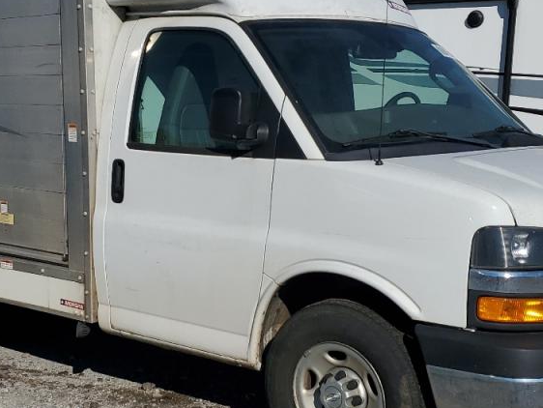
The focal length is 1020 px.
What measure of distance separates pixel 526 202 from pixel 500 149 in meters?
0.87

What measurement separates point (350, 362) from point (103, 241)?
5.36 ft

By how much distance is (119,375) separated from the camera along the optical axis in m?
6.67

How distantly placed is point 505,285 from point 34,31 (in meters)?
3.15

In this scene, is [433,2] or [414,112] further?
[433,2]

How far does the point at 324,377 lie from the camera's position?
4.74 m

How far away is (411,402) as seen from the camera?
4.41 metres

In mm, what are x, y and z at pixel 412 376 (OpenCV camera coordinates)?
(604, 744, 4410)

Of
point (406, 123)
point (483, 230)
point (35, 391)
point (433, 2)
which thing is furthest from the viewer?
point (433, 2)

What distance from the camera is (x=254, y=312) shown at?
4.96m

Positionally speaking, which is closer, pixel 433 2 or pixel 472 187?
pixel 472 187

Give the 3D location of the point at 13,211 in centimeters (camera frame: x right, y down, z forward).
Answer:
(-157, 4, 610)

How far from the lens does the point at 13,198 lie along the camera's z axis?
6.09m

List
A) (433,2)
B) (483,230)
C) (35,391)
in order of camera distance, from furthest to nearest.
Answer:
1. (433,2)
2. (35,391)
3. (483,230)

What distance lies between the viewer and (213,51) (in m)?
5.22

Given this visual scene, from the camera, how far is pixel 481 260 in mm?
4167

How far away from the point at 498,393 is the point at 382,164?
43.8 inches

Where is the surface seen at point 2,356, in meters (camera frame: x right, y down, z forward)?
(-1.93, 1.09, 7.18)

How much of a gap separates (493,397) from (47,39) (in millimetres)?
3187

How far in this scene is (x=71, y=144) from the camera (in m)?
5.64

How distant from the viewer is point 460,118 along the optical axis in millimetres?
5350

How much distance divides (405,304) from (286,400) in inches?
33.5

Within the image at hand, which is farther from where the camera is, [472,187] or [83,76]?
[83,76]
